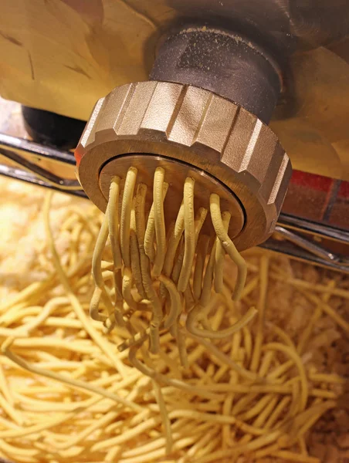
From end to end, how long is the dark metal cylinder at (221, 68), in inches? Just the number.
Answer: 2.2
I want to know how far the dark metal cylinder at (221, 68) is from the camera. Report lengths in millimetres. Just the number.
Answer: 348
